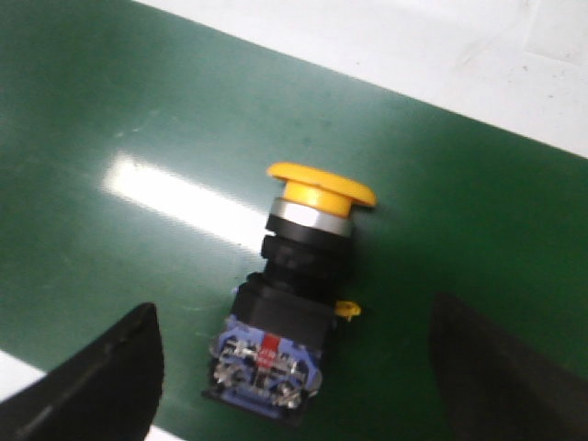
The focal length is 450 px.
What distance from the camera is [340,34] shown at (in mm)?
243

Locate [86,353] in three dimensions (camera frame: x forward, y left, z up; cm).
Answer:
(8.9, 4.0, -2.8)

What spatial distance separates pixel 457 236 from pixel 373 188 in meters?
0.035

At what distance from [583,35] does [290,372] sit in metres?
0.232

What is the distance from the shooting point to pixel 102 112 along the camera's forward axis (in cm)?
18.2

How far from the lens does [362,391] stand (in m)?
0.163

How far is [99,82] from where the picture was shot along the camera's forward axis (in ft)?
0.603

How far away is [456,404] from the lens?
0.101 m

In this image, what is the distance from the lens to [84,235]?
6.96 inches

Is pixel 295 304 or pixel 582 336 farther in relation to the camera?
pixel 582 336

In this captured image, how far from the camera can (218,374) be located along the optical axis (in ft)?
0.430

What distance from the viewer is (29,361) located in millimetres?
173

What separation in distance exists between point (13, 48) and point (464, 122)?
0.184 meters

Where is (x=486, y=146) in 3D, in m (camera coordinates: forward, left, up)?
(0.168, -0.072, 0.023)

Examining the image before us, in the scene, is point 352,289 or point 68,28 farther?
point 68,28

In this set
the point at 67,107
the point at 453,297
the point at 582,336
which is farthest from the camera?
the point at 67,107

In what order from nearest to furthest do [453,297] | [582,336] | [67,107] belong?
[453,297] < [582,336] < [67,107]

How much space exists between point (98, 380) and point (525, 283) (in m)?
0.143

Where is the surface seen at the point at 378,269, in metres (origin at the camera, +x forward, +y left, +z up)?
(0.167, -0.032, -0.022)

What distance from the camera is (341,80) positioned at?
17.5 cm

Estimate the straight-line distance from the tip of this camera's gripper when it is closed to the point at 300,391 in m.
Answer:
0.023

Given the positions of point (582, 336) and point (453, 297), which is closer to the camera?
point (453, 297)

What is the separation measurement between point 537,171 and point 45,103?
0.630 ft

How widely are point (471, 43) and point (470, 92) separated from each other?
0.027m

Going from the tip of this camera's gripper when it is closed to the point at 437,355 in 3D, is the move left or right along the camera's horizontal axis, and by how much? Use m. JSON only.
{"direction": "right", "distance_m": 0.033}

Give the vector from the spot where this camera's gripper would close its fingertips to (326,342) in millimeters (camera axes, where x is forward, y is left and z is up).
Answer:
(15, -7, -6)

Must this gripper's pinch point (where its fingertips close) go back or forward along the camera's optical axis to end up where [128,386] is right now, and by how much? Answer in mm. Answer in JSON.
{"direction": "back", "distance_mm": 23}
